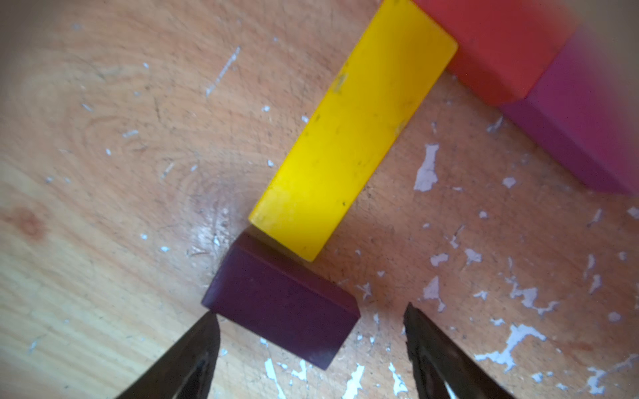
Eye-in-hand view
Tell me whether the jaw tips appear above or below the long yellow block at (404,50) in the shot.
below

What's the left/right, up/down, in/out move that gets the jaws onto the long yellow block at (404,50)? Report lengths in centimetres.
right by 3.2 cm, then up by 9.5 cm, then forward by 3.2 cm

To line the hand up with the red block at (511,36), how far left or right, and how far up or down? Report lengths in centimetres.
right by 7.0 cm, then up by 9.9 cm

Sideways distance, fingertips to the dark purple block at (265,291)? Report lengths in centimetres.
left by 2.0 cm

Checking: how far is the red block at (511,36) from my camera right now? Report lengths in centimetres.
7.9 cm

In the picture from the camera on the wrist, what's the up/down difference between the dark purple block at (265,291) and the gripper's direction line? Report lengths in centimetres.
up by 1.5 cm

